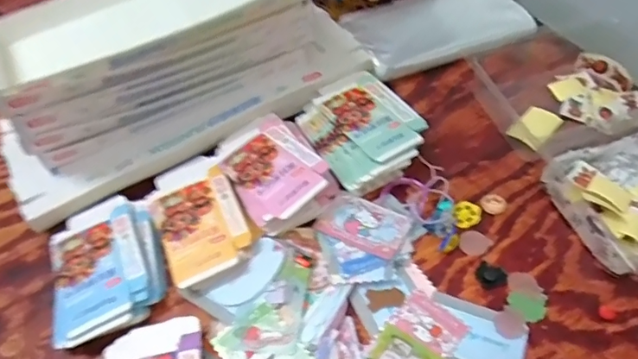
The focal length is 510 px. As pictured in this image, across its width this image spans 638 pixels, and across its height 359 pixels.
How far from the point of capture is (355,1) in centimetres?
78.9

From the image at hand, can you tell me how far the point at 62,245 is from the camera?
20.91 inches

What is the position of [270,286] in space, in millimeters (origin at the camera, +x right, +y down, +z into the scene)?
(-47, 103, 488)

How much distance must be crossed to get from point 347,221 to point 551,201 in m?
0.215

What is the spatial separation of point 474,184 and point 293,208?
20.4 cm

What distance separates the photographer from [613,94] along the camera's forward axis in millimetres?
616

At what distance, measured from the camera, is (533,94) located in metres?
0.635

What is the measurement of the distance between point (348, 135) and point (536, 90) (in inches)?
10.16

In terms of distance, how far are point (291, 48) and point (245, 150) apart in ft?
0.480

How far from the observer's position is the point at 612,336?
444 millimetres

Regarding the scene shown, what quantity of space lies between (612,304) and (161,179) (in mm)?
475

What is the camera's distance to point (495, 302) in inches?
18.62

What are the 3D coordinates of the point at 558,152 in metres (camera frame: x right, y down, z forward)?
(0.253, -0.029, 0.533)

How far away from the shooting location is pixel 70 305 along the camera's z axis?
482 millimetres

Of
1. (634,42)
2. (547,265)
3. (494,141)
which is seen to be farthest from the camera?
(634,42)

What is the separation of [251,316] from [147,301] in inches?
4.00

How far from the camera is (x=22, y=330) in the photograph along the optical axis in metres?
0.500

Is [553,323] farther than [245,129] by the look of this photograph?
No

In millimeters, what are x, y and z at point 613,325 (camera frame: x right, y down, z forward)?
(262, 131, 451)

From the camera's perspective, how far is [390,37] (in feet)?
2.290

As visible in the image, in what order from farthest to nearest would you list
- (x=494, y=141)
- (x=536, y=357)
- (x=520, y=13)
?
(x=520, y=13) → (x=494, y=141) → (x=536, y=357)

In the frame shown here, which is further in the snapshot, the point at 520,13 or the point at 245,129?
the point at 520,13
